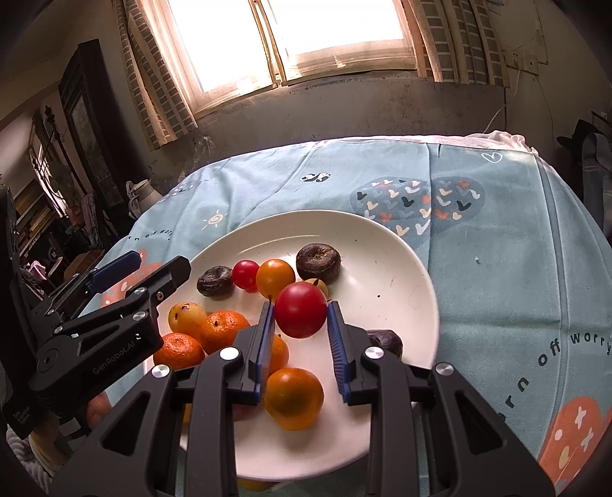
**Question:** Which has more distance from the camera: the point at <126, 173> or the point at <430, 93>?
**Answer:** the point at <126, 173>

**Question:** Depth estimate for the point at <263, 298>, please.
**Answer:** 0.223 m

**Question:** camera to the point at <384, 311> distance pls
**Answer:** 0.177 m

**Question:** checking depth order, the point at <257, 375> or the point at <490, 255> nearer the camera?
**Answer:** the point at <257, 375>

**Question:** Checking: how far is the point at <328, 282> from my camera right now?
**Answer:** 0.211 m

